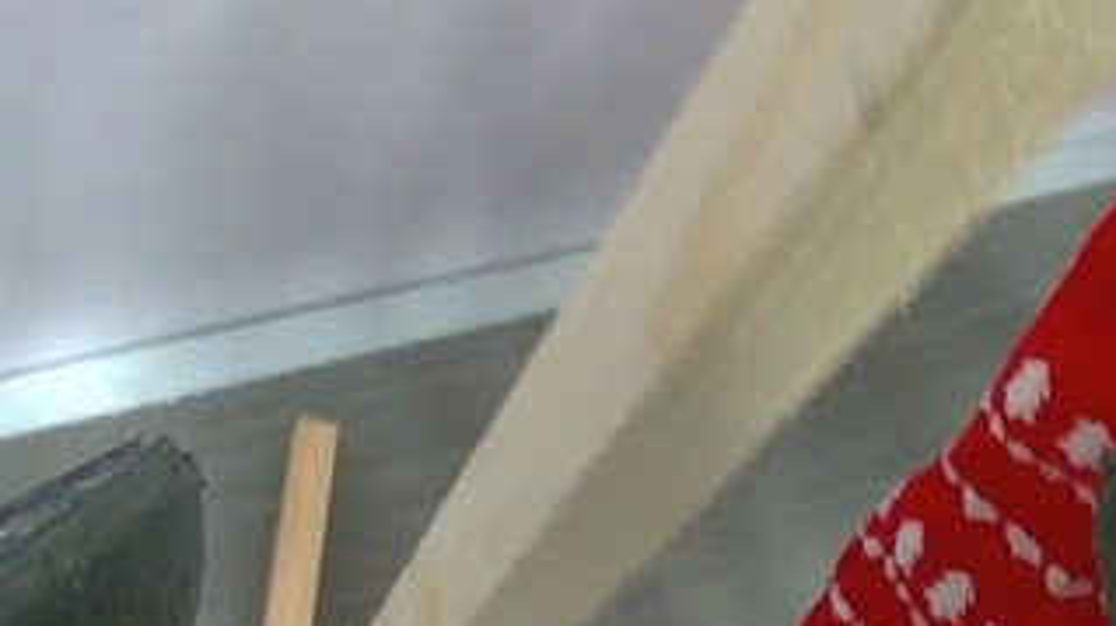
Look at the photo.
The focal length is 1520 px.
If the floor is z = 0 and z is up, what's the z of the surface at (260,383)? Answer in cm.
0 centimeters

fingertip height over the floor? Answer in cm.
30 centimeters

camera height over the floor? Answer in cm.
43 centimeters

